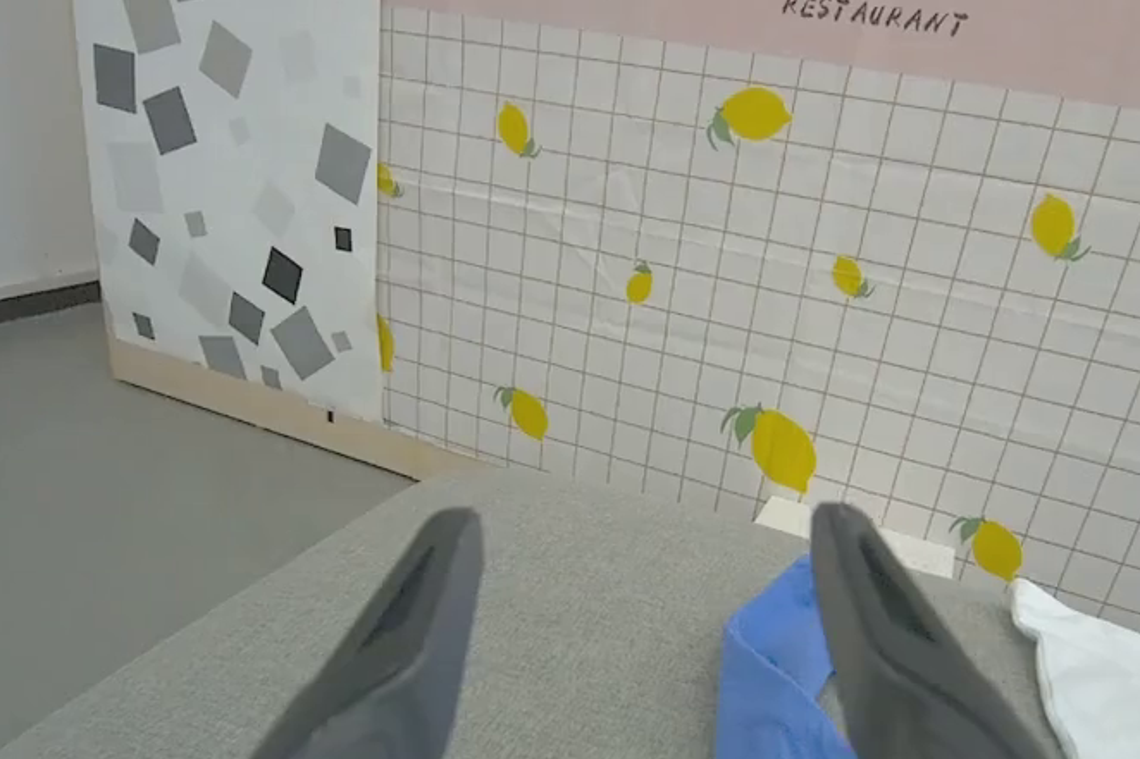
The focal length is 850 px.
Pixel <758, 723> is 0.9 inches above the table.
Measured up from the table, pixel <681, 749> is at 0.0 inches.
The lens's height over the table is 8.7 inches.
